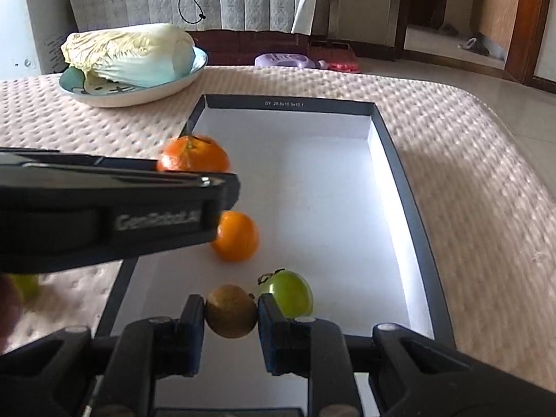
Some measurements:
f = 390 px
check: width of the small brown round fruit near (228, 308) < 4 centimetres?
Yes.
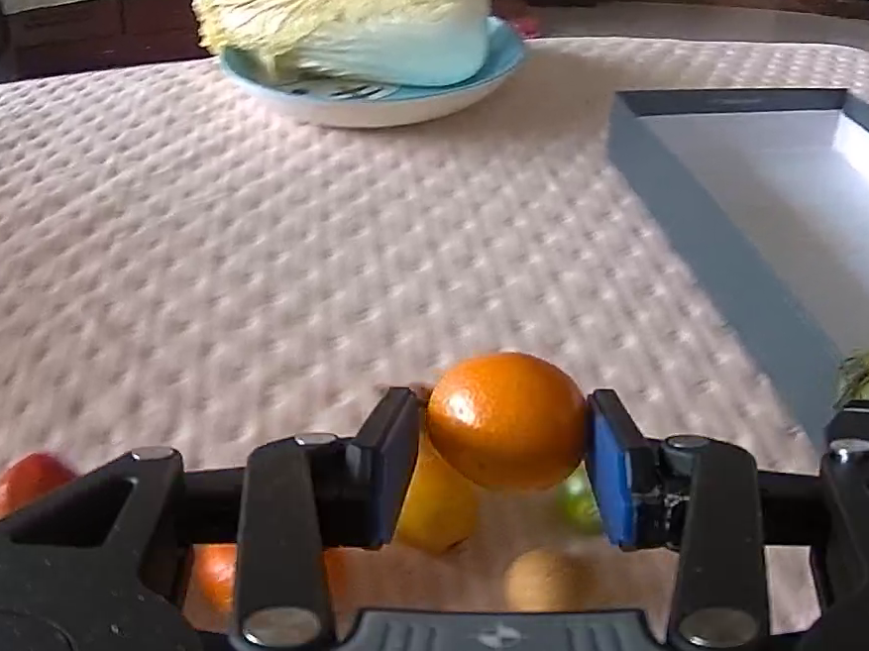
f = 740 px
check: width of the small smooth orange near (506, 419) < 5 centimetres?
Yes.
